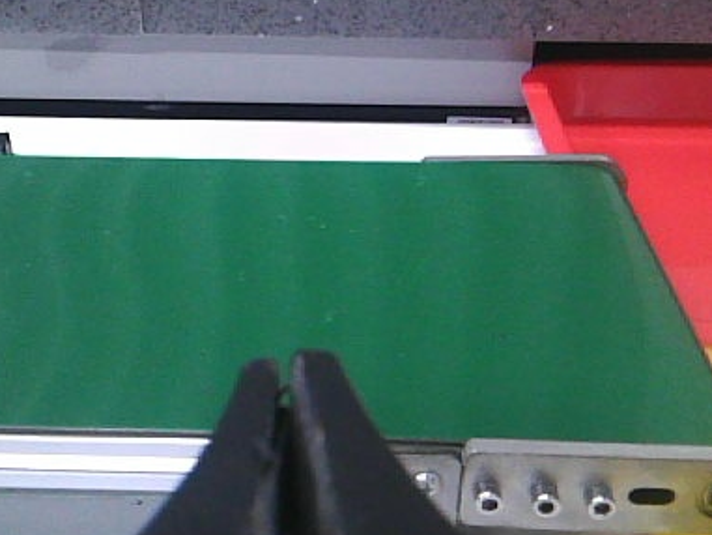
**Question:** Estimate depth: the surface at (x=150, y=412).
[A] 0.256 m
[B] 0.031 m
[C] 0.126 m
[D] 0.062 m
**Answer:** [A]

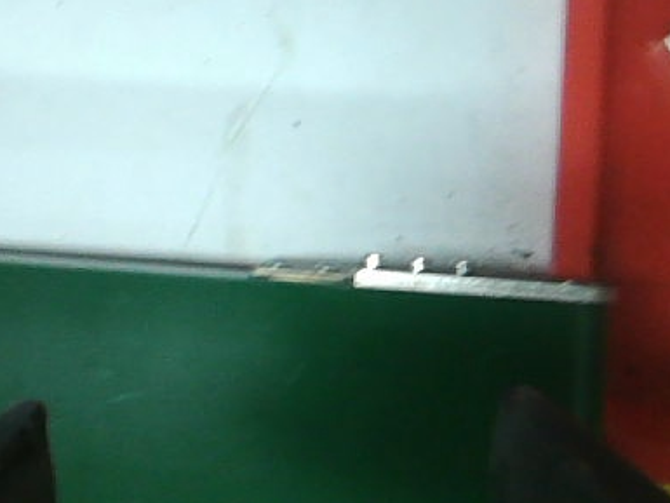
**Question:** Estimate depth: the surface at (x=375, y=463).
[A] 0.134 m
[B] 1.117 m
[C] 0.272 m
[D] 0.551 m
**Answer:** [C]

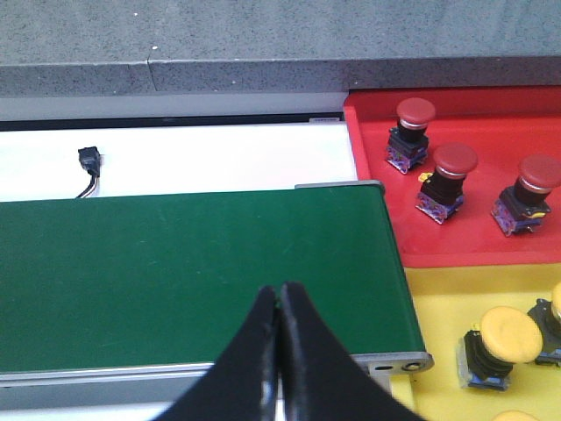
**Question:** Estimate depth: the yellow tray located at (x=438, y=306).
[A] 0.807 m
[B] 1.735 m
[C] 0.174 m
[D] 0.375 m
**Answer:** [D]

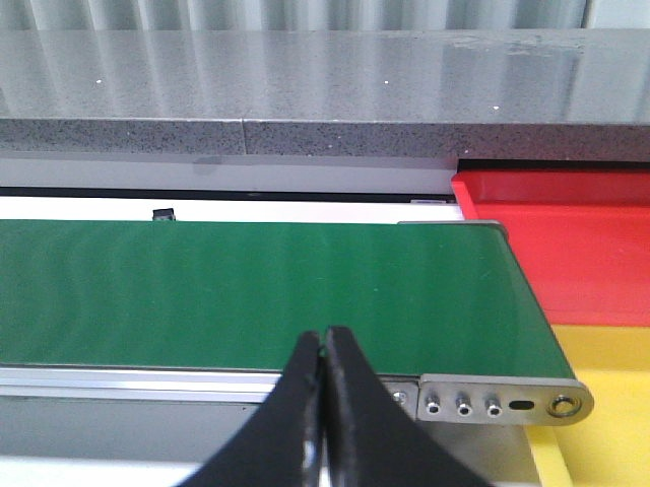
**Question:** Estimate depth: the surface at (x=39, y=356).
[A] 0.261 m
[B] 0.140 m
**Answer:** [A]

